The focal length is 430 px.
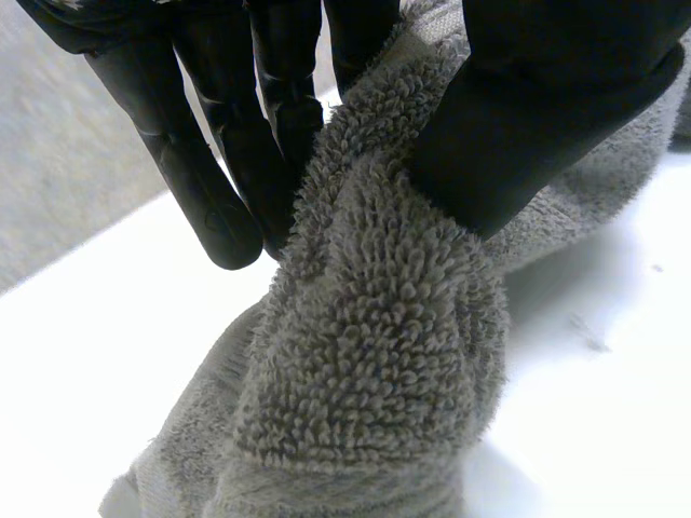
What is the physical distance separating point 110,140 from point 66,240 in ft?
0.547

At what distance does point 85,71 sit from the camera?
60.2cm

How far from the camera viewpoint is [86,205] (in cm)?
64.8

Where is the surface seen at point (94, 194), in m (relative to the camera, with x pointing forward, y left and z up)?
(0.650, 0.389, 0.105)

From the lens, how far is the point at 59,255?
2.120 feet

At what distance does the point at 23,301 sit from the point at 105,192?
0.654 feet

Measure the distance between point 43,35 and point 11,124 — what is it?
128mm

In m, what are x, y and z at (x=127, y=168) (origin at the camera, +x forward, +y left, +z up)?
(0.666, 0.345, 0.148)

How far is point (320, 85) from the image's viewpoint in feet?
2.649

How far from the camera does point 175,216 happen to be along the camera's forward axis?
23.50 inches

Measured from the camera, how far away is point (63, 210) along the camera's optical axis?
632mm

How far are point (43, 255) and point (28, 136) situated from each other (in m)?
0.172

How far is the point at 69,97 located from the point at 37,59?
5.5 cm

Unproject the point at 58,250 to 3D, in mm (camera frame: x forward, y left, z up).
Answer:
(643, 440, 18)

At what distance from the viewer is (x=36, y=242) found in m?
0.623

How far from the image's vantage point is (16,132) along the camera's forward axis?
1.894 ft

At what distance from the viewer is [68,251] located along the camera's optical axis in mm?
651
